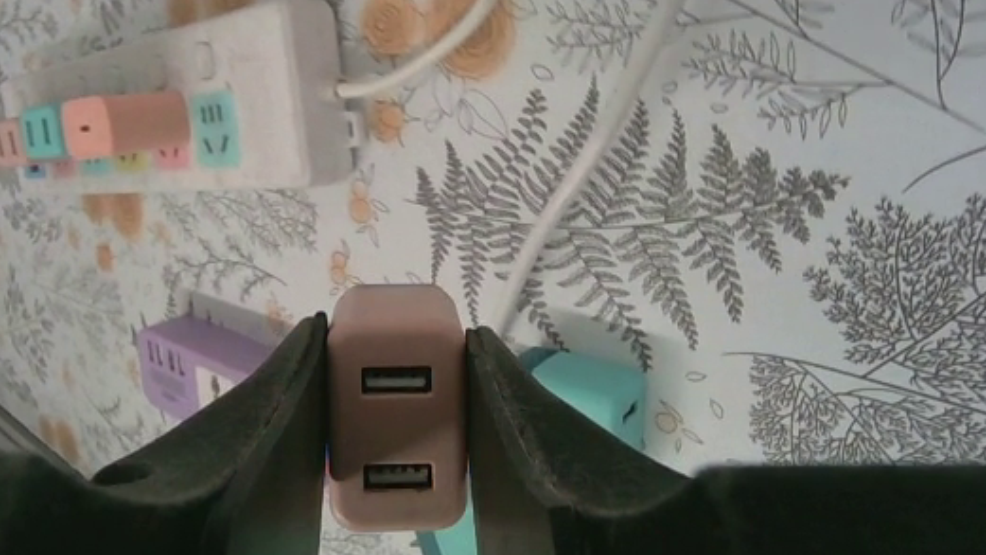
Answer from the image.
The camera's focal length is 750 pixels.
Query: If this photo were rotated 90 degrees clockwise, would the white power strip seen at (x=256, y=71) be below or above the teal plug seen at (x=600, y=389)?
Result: above
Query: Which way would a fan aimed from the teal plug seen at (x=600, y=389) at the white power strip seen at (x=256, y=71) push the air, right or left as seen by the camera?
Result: left
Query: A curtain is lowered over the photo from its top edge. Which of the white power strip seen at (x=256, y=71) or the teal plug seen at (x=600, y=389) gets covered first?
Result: the white power strip
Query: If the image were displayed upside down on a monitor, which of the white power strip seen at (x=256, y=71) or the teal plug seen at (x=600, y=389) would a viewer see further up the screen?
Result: the teal plug
